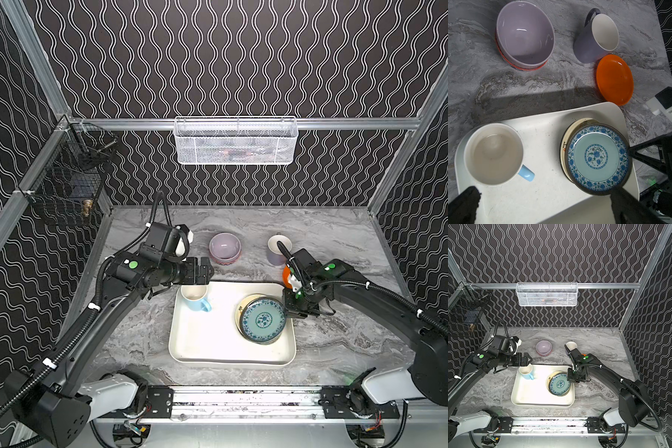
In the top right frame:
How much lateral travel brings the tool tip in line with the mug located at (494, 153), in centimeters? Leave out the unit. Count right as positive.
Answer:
-10.3
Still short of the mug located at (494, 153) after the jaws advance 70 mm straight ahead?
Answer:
Yep.
